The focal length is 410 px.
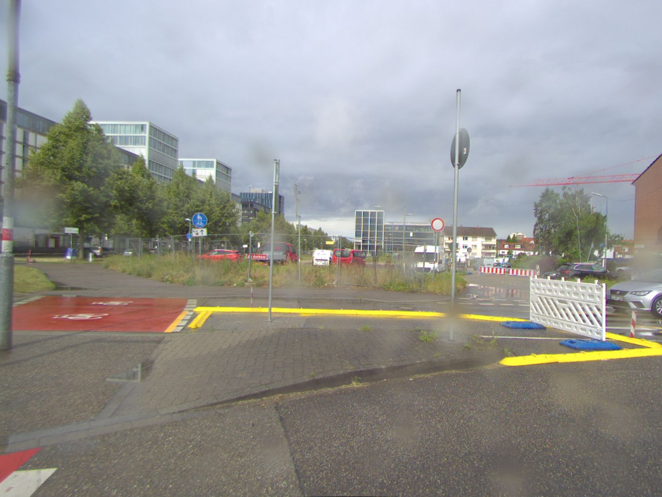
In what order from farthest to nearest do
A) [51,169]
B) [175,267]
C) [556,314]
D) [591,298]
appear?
1. [51,169]
2. [175,267]
3. [556,314]
4. [591,298]

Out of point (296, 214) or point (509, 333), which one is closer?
point (509, 333)

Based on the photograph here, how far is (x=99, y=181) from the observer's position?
39.5m

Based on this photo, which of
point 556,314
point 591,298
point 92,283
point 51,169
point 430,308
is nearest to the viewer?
point 591,298

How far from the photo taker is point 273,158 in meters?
8.61

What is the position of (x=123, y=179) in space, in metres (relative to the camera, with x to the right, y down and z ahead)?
(-19.89, -6.36, 40.32)

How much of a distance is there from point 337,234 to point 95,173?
3369 centimetres

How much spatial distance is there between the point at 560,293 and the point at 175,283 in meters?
13.8

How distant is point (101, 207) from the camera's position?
39.9 meters

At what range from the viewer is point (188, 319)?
292 inches

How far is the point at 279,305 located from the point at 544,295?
6000 millimetres

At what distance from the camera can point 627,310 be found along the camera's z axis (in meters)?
7.23

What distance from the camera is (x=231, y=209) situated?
234 ft

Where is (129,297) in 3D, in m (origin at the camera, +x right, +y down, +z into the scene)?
(-5.39, 1.28, 11.24)

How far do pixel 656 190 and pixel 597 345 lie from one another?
4061 centimetres

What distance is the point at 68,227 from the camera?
1457 inches

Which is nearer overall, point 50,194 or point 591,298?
point 591,298

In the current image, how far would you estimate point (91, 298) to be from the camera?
429 inches

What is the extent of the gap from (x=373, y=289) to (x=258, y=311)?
20.4 feet

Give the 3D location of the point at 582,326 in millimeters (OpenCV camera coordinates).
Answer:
(4654, 1392, 7277)

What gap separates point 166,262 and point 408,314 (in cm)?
1297

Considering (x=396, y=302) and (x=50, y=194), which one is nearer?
(x=396, y=302)

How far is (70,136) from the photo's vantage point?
123 ft
